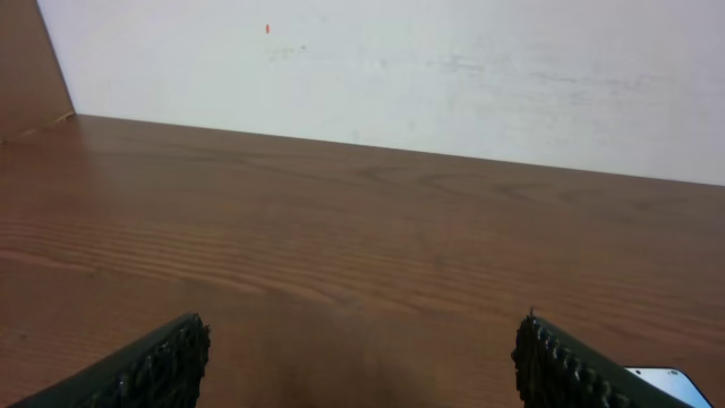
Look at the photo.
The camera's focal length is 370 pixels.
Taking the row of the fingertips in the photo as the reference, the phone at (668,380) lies below it.
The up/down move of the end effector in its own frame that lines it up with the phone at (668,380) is 0.170 metres down.
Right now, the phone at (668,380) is 0.311 metres from the gripper tips.
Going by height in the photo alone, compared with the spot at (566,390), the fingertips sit higher.
